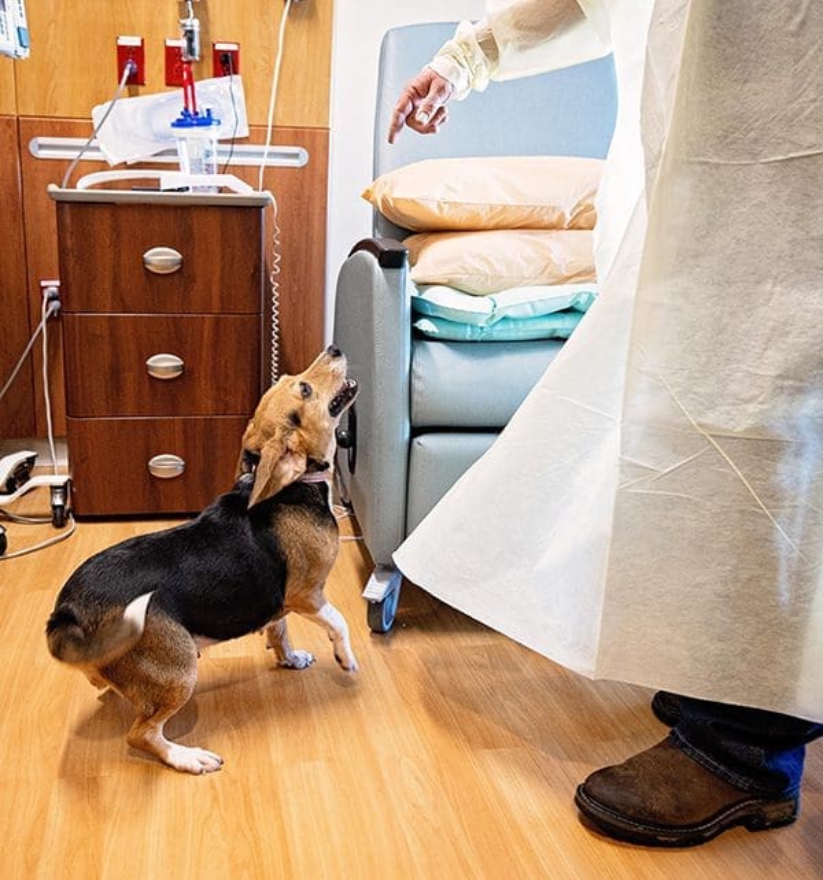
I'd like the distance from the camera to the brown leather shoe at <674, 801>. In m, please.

About 2.162 meters.

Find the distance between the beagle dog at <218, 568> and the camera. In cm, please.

About 231.5 centimeters.

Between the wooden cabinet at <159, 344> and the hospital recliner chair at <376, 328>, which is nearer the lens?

The hospital recliner chair.

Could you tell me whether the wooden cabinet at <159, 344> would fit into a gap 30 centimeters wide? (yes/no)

No.

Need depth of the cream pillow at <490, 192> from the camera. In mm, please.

About 2815 millimeters.

